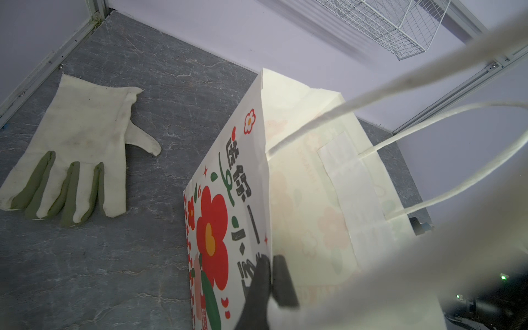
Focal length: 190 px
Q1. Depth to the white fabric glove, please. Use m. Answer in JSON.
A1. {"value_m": 0.293}

